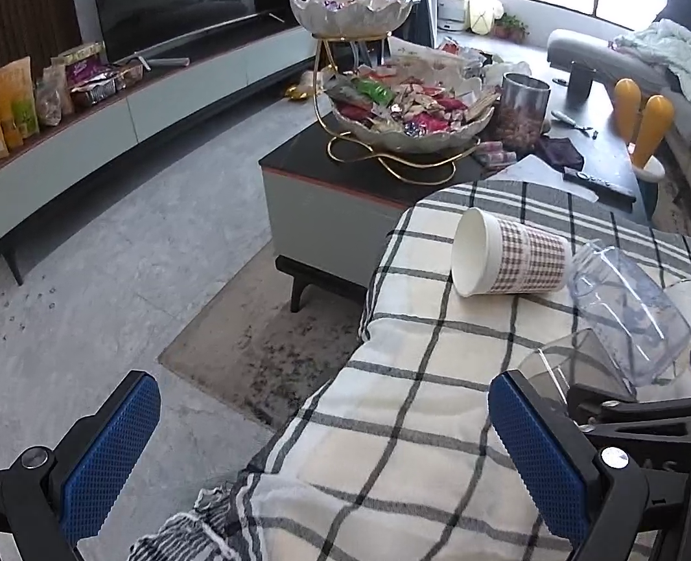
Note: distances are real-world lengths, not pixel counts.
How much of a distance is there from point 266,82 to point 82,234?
116.8 centimetres

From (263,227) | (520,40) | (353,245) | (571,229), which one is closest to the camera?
(571,229)

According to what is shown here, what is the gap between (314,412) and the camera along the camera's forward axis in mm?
261

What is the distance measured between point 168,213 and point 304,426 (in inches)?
47.73

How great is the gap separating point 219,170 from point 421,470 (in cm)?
145.3

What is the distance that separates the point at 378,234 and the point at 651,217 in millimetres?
1299

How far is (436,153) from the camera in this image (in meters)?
0.562

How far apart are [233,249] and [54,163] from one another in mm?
671

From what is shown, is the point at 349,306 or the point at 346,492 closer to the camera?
the point at 346,492

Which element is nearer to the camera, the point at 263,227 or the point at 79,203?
the point at 263,227

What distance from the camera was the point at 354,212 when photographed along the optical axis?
2.087 ft

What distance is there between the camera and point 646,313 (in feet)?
0.801

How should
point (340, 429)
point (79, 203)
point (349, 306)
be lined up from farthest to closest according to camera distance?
point (79, 203)
point (349, 306)
point (340, 429)

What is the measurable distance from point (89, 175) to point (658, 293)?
1.487 meters

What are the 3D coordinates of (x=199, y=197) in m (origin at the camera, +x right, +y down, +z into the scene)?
(-0.518, -0.293, 1.327)

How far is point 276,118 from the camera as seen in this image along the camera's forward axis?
1805 mm

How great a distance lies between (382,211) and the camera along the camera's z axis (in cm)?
60.7

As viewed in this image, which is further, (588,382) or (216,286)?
(216,286)

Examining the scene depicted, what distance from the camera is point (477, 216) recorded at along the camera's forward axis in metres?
0.304

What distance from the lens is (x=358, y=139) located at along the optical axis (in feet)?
1.969

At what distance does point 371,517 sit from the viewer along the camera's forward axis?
20.9cm

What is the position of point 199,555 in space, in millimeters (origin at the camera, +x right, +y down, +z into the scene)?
(-79, 157, 175)

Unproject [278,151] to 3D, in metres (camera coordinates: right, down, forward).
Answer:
(-0.122, -0.235, 0.696)
